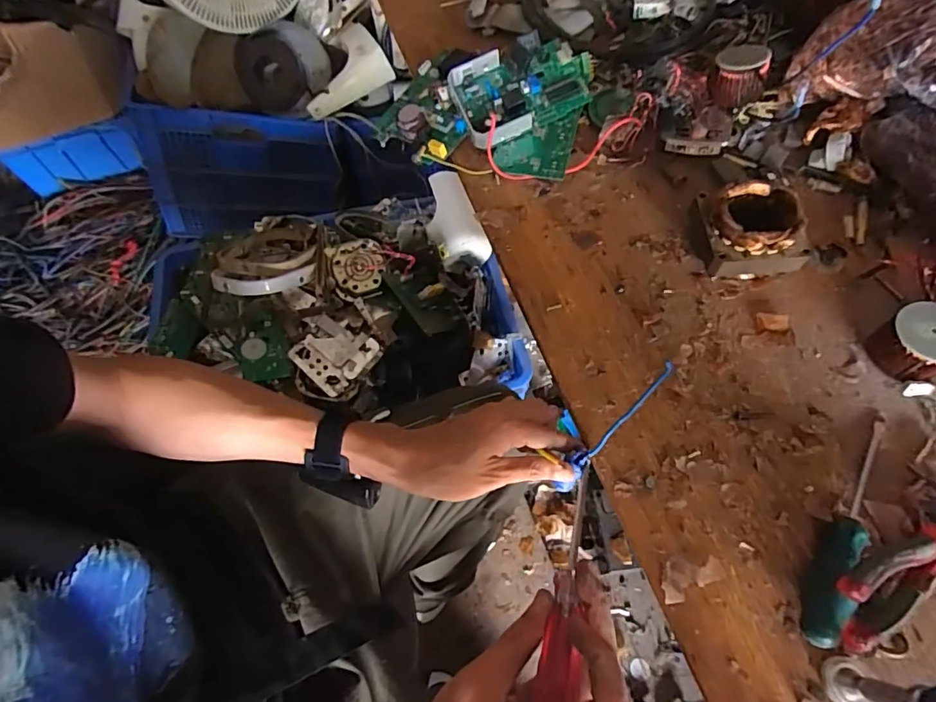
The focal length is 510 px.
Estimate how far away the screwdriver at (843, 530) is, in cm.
35.5
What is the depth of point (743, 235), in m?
0.426
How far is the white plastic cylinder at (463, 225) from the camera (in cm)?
90.6
